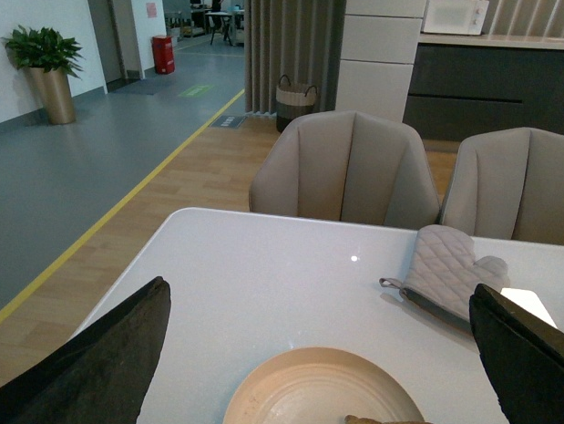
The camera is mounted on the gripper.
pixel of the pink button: not in frame
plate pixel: column 303, row 393
